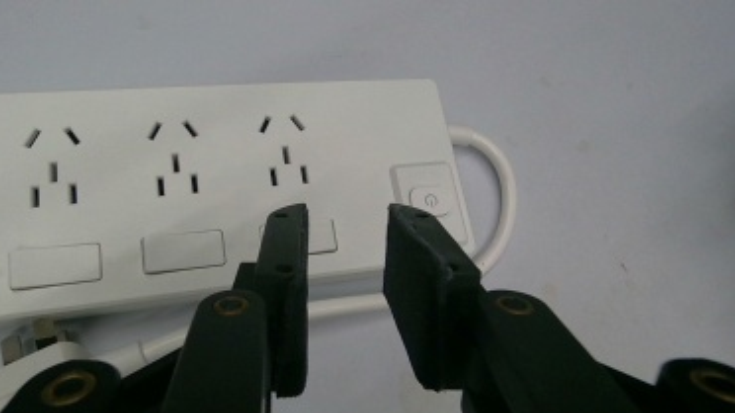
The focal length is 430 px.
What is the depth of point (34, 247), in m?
0.149
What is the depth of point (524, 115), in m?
0.226
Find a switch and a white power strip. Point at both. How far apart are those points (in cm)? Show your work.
Switch: pixel (188, 251), depth ~ 15.8 cm
White power strip: pixel (89, 198), depth ~ 15.7 cm
Difference in the image plane ~ 4.1 cm
Depth difference = 15.8 - 15.7 = 0.1 cm
Distance = sqrt(difference in the image plane**2 + depth difference**2) = sqrt(4.1**2 + 0.1**2) = 4.1 cm
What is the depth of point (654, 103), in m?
0.247
